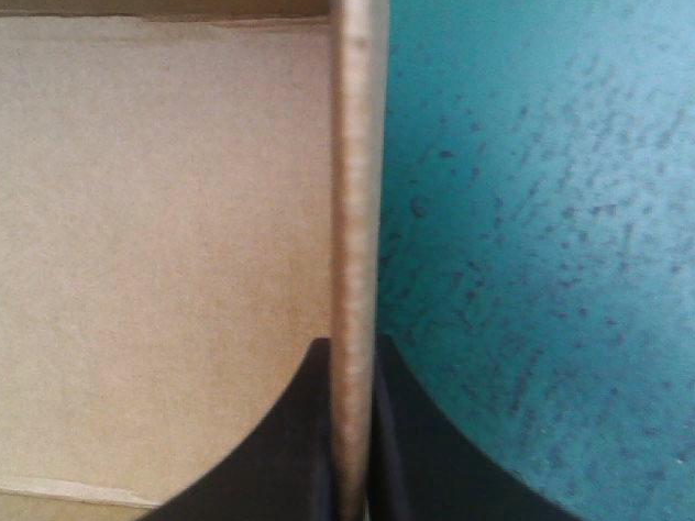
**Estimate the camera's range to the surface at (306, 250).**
Estimated at 17 centimeters.

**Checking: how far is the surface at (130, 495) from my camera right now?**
Its depth is about 20 centimeters.

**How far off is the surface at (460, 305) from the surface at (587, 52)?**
roughly 11 centimeters

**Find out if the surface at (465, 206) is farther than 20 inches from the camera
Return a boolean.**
False

